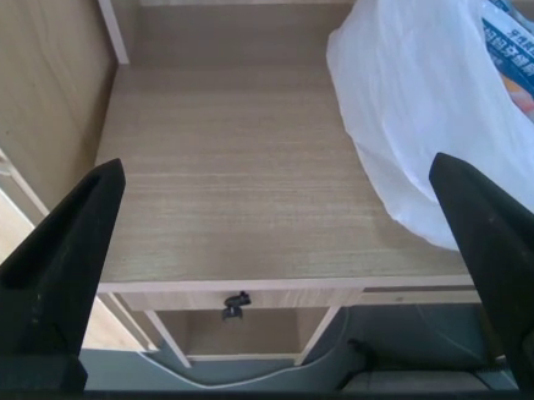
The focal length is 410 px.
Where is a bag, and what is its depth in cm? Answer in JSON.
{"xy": [422, 105], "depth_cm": 36.7}
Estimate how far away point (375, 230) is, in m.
0.416
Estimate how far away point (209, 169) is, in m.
0.457
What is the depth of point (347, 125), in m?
0.481
